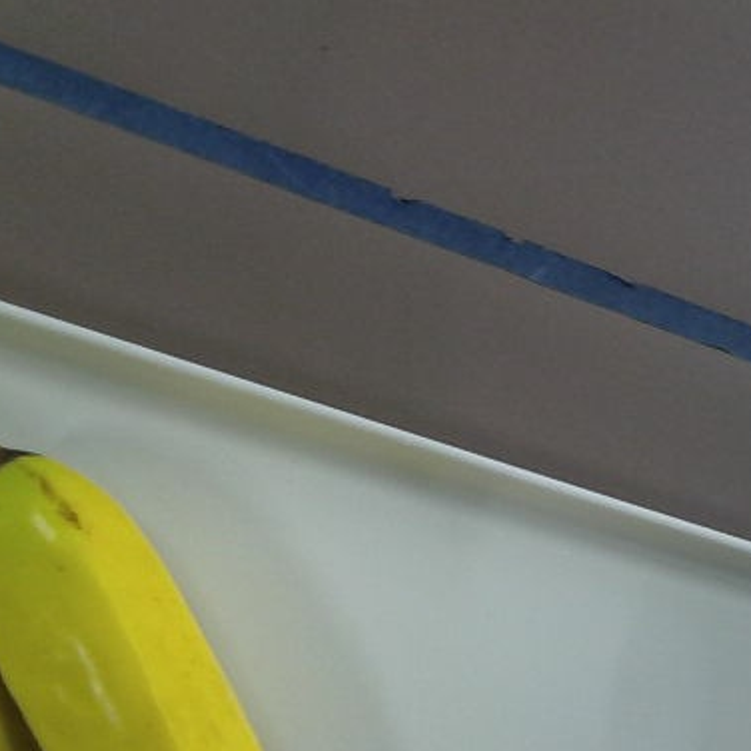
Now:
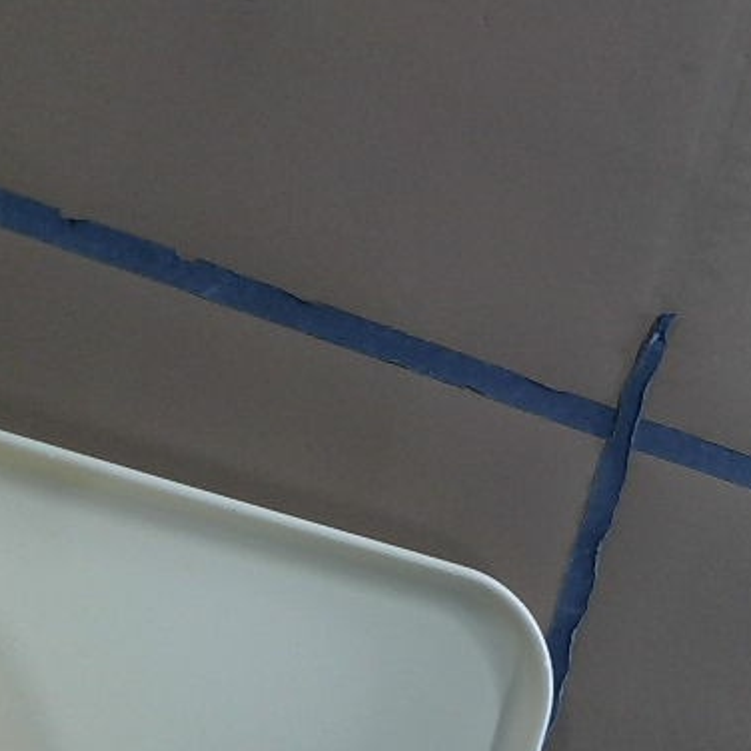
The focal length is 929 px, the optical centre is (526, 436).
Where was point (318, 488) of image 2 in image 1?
[646, 477]
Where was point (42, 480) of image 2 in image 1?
[384, 467]
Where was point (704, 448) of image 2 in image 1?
out of view
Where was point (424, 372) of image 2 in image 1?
[747, 357]
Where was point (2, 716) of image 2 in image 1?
[349, 710]
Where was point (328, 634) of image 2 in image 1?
[661, 629]
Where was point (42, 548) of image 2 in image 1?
[385, 537]
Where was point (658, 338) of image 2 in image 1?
out of view
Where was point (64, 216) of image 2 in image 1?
[396, 197]
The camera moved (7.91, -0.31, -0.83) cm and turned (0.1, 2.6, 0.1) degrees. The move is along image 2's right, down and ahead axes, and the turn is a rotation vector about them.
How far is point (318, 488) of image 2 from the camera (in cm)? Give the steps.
Match in image 1: (646, 477)
Lens distortion: small
Without the rotation = (646, 477) rotated by (-0.1, -2.6, -0.1) degrees = (603, 478)
Disparity in x = 603 - 318 = 285 px
Pixels from centre = 603 - 526 = 77 px
Depth = (focal length · move right - pixels from centre · move ahead) / disparity = (929 · 7.91 - 77 · (-0.83)) / 285 = (7348.39 - (-63.91)) / 285 = 7412.3 / 285 = 26.0 cm
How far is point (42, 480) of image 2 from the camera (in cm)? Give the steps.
Match in image 1: (384, 467)
Lens distortion: small
Without the rotation = (384, 467) rotated by (-0.1, -2.6, -0.1) degrees = (341, 469)
Disparity in x = 341 - 42 = 299 px
Pixels from centre = 341 - 526 = -185 px
Depth = (focal length · move right - pixels from centre · move ahead) / disparity = (929 · 7.91 - (-185) · (-0.83)) / 299 = (7348.39 - 153.55) / 299 = 7194.84 / 299 = 24.1 cm
